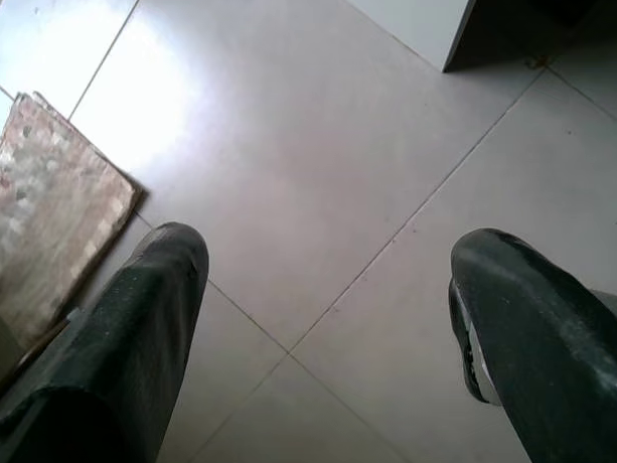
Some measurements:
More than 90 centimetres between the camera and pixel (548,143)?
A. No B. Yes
A. No
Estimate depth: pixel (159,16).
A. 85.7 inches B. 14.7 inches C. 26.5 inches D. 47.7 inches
C. 26.5 inches
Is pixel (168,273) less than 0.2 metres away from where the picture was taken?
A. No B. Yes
B. Yes
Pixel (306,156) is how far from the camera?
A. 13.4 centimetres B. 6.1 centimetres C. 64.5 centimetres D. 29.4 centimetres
C. 64.5 centimetres
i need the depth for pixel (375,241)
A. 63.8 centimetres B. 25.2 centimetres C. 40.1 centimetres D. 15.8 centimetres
A. 63.8 centimetres
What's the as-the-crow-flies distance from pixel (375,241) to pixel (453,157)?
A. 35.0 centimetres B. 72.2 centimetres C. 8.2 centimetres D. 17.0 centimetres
D. 17.0 centimetres
